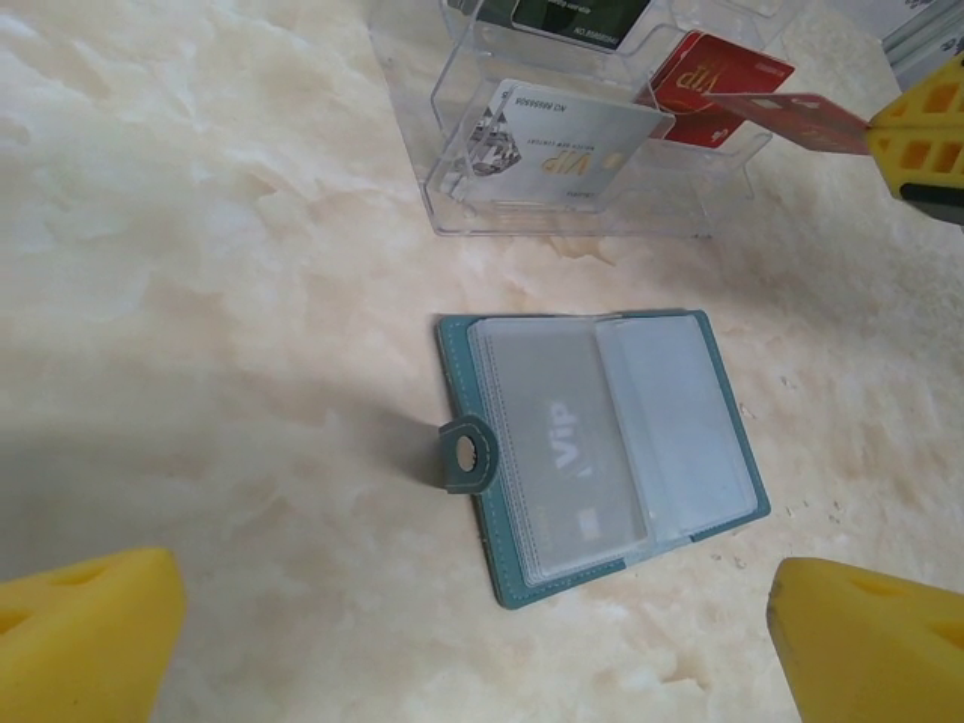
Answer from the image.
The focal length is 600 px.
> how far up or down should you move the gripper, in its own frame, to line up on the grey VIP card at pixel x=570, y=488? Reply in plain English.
It's 6.3 cm down.
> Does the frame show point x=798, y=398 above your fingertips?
Yes.
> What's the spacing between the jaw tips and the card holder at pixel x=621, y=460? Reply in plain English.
Approximately 15.1 cm.
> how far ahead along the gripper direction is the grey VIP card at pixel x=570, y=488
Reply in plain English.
10.6 cm from the fingertips.
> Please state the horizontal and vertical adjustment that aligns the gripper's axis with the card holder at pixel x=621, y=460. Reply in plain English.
The gripper should go 5.7 cm to the right and 6.4 cm down.
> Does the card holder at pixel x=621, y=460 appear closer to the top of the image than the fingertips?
Yes.
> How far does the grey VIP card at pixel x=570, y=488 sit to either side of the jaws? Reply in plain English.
Estimate: 3.4 cm to the right.
